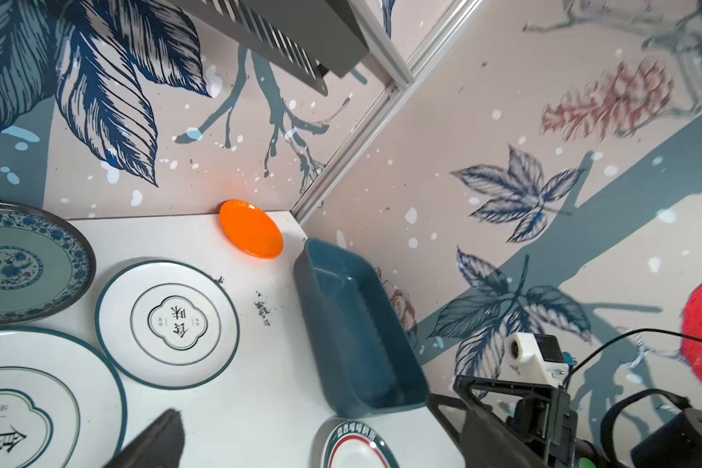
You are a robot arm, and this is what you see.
I need the distance between the fingertips and the teal-patterned plate @ <1, 264>.
1. 409mm 2. 292mm 3. 208mm 4. 148mm
Answer: 1
I need the distance between the fingertips and the white plate @ <165, 315>.
1. 585mm 2. 376mm 3. 242mm
Answer: 2
